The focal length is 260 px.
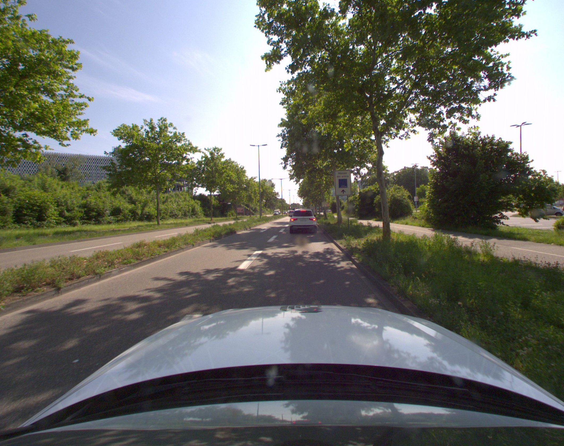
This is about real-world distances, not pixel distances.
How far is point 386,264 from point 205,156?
131 feet

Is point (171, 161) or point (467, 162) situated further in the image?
point (171, 161)

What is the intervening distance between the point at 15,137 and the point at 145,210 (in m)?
28.0

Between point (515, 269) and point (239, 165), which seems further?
point (239, 165)

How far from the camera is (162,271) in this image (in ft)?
22.6

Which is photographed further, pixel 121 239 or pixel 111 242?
pixel 121 239

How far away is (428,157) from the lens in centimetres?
1760

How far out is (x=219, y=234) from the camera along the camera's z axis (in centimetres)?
1491

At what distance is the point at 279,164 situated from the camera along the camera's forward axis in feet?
77.6

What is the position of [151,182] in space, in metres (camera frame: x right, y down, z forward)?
(-12.79, -3.95, 25.84)

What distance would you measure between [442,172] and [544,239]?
337 inches

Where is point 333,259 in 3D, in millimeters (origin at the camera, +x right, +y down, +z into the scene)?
(1577, 1071, 7733)

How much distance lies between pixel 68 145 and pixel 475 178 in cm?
2429

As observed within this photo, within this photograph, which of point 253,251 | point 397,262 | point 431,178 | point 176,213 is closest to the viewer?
point 397,262

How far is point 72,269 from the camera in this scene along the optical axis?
5.67 metres

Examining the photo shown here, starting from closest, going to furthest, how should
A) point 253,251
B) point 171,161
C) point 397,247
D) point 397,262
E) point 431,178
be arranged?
1. point 397,262
2. point 397,247
3. point 253,251
4. point 431,178
5. point 171,161

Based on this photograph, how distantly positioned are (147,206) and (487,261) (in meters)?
44.8

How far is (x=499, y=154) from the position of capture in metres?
14.7

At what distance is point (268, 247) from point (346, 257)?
12.5 ft

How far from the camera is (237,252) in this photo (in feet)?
32.0

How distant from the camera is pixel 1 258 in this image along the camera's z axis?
10.2 meters

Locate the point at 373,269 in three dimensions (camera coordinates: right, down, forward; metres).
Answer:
(2.03, 1.01, 5.54)

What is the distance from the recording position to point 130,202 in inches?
1761
